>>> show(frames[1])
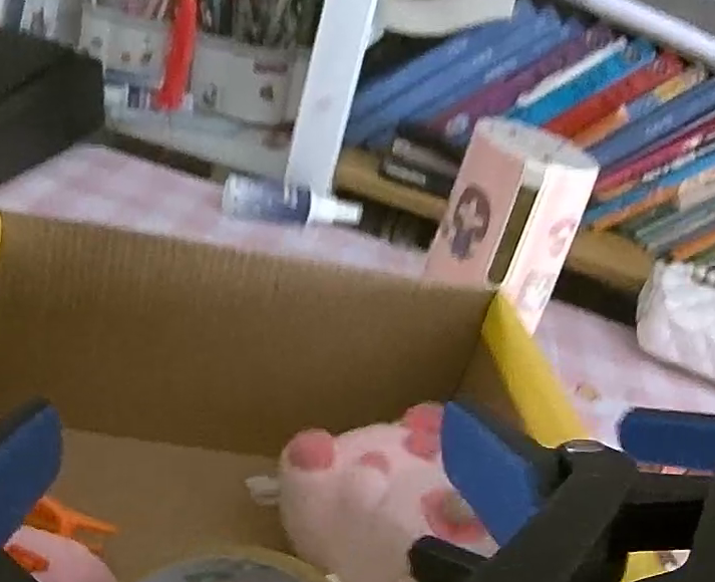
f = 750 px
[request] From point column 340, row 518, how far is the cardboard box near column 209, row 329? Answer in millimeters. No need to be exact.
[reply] 105 mm
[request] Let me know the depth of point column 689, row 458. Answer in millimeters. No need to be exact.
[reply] 221 mm
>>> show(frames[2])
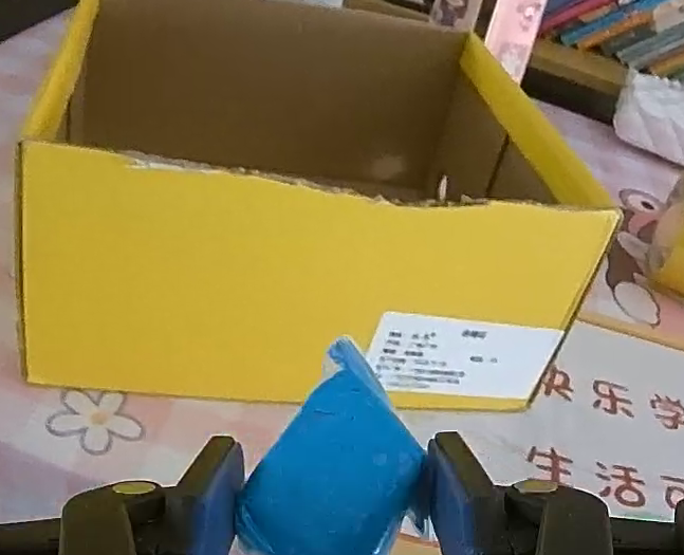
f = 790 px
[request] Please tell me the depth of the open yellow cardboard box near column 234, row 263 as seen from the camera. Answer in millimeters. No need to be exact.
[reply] 297 mm
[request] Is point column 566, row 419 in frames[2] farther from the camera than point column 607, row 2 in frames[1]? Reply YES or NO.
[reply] NO
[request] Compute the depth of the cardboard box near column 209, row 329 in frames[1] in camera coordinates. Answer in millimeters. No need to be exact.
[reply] 335 mm
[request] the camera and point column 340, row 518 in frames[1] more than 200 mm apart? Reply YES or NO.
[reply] YES
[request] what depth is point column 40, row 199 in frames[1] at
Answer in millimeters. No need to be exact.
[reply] 552 mm
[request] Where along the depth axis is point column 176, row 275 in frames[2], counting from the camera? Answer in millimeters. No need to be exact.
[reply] 295 mm
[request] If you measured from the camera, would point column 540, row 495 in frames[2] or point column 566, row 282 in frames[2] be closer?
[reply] point column 540, row 495 in frames[2]
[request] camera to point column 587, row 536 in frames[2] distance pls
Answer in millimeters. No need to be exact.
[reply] 87 mm
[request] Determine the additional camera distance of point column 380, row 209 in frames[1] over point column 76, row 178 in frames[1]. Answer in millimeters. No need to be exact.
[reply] 91 mm
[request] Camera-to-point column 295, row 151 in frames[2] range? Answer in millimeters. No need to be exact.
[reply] 507 mm
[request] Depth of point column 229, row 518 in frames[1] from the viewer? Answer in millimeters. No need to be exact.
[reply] 340 mm
